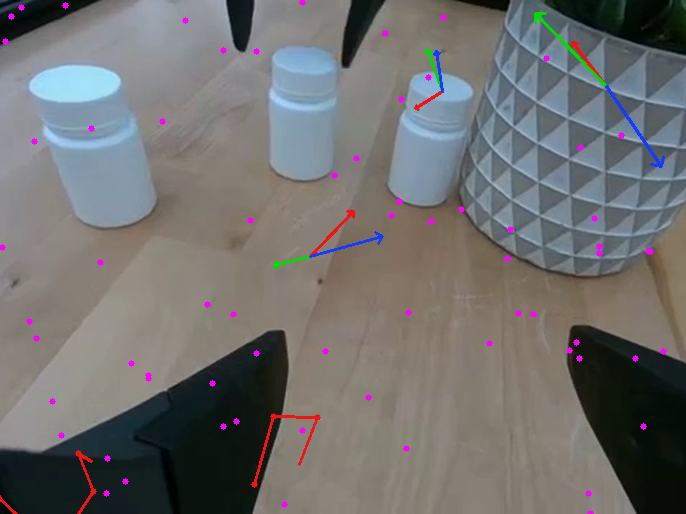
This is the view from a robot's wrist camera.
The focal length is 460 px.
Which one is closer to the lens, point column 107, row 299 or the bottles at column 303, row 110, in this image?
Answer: Point column 107, row 299.
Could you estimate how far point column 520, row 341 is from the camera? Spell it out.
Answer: Two hundred twenty-one millimetres.
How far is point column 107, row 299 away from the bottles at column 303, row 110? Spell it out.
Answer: One hundred thirty-seven millimetres.
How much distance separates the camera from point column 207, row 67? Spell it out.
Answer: Three hundred eighty-nine millimetres.
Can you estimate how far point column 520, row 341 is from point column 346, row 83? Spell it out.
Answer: Two hundred seventy-three millimetres.
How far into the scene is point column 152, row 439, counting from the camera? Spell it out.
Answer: Sixty-two millimetres.
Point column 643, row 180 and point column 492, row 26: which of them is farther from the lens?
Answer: Point column 492, row 26.
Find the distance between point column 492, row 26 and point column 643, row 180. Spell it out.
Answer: Four hundred twenty-one millimetres.
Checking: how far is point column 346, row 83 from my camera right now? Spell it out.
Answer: Three hundred ninety-seven millimetres.
